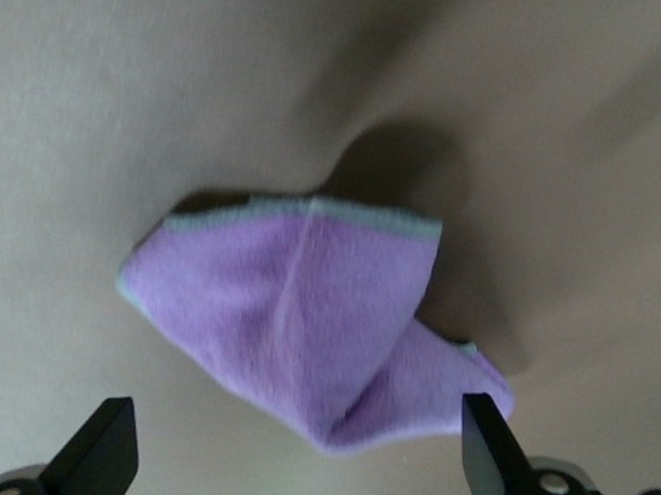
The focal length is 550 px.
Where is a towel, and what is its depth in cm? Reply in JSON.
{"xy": [291, 297], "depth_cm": 19.7}
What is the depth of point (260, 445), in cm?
34.4
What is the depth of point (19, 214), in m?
0.223
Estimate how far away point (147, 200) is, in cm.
21.5
